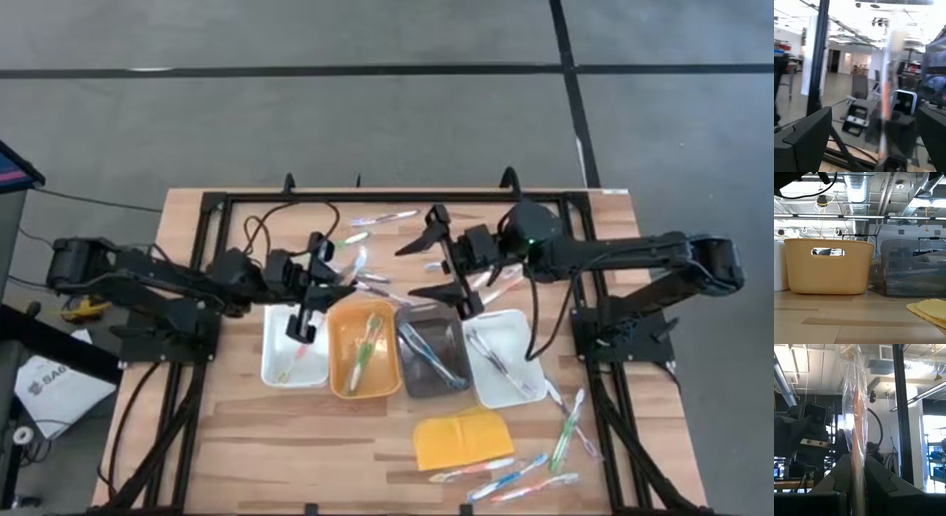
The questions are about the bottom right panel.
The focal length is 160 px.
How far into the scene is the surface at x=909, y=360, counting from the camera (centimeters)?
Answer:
283.2 cm
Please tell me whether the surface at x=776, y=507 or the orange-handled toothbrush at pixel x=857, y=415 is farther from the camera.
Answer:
the orange-handled toothbrush at pixel x=857, y=415
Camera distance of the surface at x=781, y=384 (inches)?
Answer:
103.2 in
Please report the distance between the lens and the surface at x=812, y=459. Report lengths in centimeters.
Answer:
25.0 cm
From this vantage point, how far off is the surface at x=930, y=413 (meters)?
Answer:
5.010 m
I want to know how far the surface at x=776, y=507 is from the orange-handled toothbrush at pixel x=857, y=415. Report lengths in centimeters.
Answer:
7.4 cm
